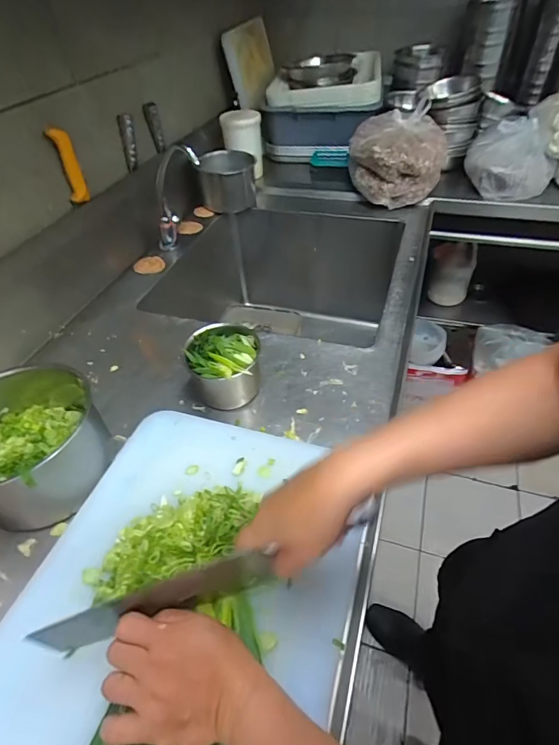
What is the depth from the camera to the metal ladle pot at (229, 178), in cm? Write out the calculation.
Edges: (226, 149), (226, 214)
Actual span across the view ≈ 18.3 cm
Span in pixels = 214 − 149 = 65 px
Focal length ≈ 400 px
Depth = focal length × actual span / span in pixels = 400 × 18.3 / 65 = 112.6 cm
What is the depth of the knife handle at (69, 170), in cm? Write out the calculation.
Edges: (52, 126), (83, 204)
Actual span across the view ≈ 16.4 cm
Span in pixels = √((83 − 52)² + (204 − 126)²) = 84 px
Depth = focal length × actual span / span in pixels = 400 × 16.4 / 84 = 78.1 cm
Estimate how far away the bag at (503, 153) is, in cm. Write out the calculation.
Edges: (463, 164), (555, 164)
Actual span across the view ≈ 24.0 cm
Span in pixels = 555 − 463 = 92 px
Depth = focal length × actual span / span in pixels = 400 × 24.0 / 92 = 104.3 cm
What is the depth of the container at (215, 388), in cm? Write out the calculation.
Edges: (221, 323), (221, 411)
Actual span across the view ≈ 14.2 cm
Span in pixels = 411 − 323 = 88 px
Depth = focal length × actual span / span in pixels = 400 × 14.2 / 88 = 64.5 cm
